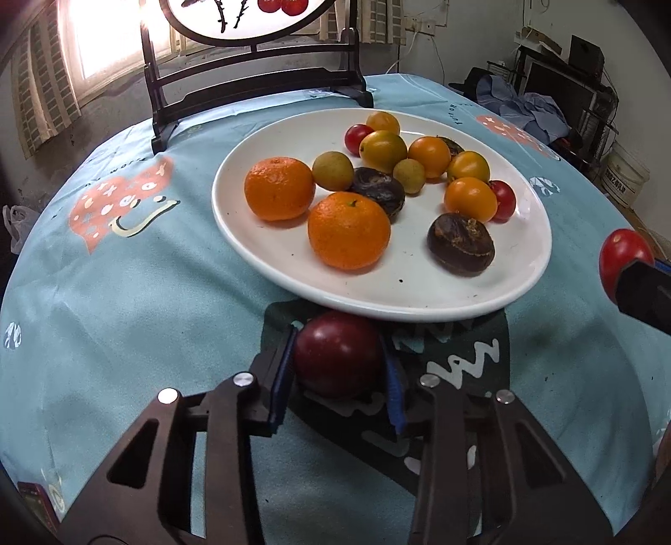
Euclidean distance the point at (457, 282) to the dark red plum-like fruit at (338, 361): 3.3 inches.
white plate (x, y): (420, 294)
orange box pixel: Not visible.
